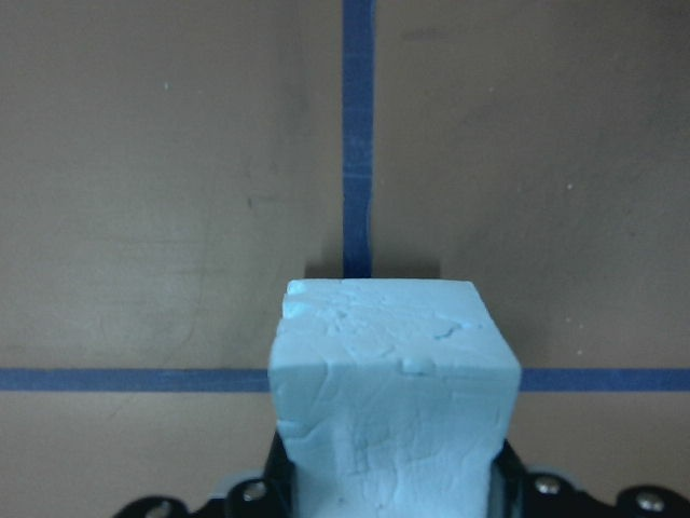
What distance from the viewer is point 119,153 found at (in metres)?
0.163

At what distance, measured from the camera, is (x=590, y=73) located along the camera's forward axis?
155 mm

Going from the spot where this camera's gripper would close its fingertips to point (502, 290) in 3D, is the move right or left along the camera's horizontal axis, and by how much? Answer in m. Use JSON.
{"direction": "right", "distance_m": 0.043}

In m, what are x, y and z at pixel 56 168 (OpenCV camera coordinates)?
(-0.095, -0.030, 0.164)

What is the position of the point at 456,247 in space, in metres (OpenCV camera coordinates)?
(0.037, -0.004, 0.172)

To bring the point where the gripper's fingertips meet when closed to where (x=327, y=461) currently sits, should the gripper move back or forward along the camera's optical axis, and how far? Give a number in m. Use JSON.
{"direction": "back", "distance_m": 0.038}

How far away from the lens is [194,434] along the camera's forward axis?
194mm

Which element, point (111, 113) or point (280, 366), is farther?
point (111, 113)

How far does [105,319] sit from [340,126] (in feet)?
0.354

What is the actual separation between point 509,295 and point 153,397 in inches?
5.38

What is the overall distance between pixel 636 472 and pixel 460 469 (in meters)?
0.121

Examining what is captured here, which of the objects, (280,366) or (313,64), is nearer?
(280,366)

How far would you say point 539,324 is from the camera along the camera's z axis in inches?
7.09

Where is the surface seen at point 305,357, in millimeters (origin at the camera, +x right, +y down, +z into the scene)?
(-10, 23, 118)

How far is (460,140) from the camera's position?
0.529 ft

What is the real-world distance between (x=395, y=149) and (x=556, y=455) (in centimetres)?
13.6

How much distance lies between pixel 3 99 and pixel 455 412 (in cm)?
16.5

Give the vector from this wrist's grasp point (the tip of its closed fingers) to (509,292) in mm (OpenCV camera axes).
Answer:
(45, -46, 17)

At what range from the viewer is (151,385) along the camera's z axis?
0.616 feet

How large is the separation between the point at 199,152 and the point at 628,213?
0.470 feet

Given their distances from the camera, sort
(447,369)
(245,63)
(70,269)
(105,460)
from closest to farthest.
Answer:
(447,369) → (245,63) → (70,269) → (105,460)

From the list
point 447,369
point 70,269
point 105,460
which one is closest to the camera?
point 447,369

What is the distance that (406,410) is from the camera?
0.119 metres

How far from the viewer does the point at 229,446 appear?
0.642ft

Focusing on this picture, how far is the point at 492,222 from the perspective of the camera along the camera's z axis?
169 mm

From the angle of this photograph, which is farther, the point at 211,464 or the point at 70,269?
the point at 211,464

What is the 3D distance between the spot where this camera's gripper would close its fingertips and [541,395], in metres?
0.068
